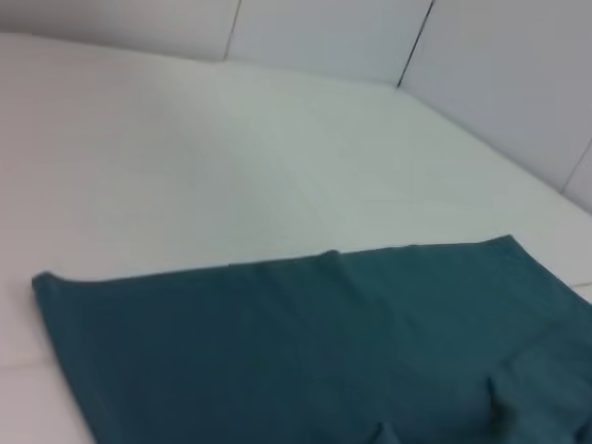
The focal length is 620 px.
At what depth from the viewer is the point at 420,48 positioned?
118.1cm

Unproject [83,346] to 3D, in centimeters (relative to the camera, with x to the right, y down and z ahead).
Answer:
(-12.7, 7.4, 37.5)

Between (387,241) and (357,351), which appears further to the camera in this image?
(387,241)

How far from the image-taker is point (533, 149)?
39.95 inches

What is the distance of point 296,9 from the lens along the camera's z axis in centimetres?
100.8

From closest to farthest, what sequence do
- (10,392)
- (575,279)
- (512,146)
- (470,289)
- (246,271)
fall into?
(10,392)
(246,271)
(470,289)
(575,279)
(512,146)

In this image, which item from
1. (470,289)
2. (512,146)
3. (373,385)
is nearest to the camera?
(373,385)

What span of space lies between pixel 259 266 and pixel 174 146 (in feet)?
0.703

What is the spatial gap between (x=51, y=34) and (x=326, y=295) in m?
0.570

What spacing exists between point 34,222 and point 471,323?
1.208 ft

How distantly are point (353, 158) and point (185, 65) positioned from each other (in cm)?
29.4

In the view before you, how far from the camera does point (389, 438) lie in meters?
0.394

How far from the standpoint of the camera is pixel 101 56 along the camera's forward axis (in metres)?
0.824

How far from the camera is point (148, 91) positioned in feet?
2.534

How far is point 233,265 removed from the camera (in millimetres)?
504

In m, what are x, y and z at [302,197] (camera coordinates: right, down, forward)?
(0.007, -0.026, 0.660)

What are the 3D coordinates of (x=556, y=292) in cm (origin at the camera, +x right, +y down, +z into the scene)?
(26.4, 7.2, 64.3)

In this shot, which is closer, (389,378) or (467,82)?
(389,378)

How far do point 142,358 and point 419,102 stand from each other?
0.912m

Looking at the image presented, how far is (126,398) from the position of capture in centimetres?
35.2

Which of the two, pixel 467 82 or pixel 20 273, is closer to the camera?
pixel 20 273

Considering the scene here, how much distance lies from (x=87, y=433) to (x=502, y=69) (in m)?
0.929

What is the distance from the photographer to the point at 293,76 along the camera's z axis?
3.424ft
